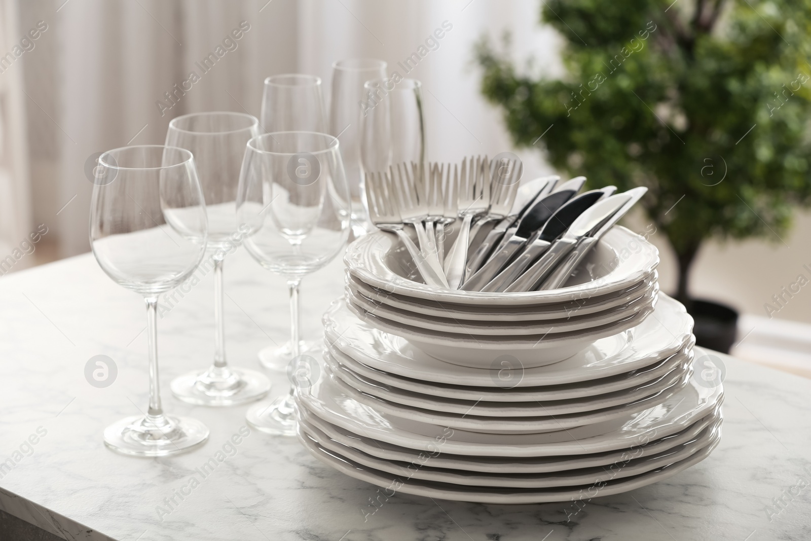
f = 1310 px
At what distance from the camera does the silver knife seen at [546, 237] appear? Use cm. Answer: 94.0 centimetres
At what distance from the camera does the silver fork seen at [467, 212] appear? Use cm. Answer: 98.8 centimetres
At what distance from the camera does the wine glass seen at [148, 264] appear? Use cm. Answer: 89.5 centimetres
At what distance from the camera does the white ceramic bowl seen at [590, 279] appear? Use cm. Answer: 94.7 centimetres
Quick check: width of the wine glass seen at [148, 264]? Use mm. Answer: 68 millimetres
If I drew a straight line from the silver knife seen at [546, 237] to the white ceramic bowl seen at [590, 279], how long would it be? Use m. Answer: 0.045 metres
